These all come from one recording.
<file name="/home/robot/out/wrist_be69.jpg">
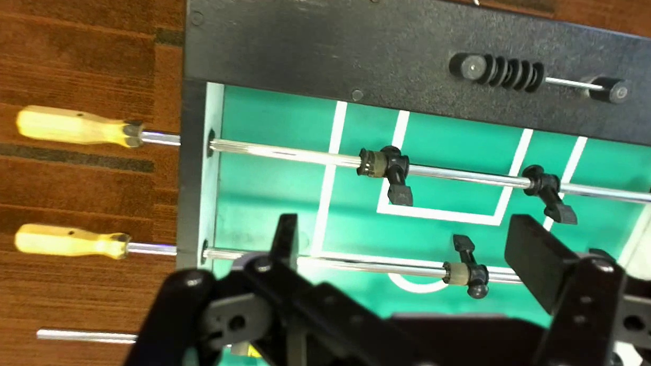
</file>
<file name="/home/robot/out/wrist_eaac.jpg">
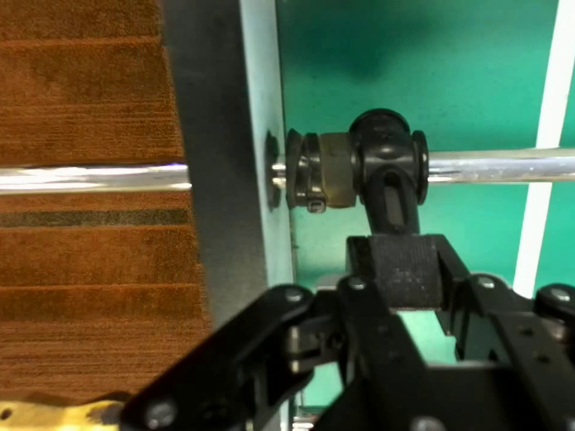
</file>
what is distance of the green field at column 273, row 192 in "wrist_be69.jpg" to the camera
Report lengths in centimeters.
57.3 cm

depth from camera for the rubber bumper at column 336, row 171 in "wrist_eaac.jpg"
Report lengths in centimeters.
17.9 cm

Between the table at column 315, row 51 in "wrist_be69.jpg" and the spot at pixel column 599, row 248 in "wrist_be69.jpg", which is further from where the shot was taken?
the spot at pixel column 599, row 248 in "wrist_be69.jpg"

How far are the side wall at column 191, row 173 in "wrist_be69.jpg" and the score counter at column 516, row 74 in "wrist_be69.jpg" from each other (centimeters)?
35.8 cm

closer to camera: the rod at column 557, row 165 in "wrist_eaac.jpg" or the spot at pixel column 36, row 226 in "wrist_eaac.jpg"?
the rod at column 557, row 165 in "wrist_eaac.jpg"

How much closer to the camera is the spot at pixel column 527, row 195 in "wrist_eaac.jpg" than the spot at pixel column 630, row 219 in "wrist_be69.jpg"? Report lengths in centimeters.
36.5 cm

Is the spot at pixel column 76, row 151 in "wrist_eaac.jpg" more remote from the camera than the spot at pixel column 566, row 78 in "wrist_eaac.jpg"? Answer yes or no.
yes

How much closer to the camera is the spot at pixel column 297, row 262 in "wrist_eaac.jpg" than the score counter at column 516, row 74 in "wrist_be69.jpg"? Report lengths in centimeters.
8.6 cm

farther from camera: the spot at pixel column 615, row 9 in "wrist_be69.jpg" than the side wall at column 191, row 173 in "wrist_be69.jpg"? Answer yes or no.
yes

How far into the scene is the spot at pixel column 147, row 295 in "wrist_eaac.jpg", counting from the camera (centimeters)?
121.1 cm

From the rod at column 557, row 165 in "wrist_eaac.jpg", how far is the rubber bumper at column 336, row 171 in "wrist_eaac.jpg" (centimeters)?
9.4 cm

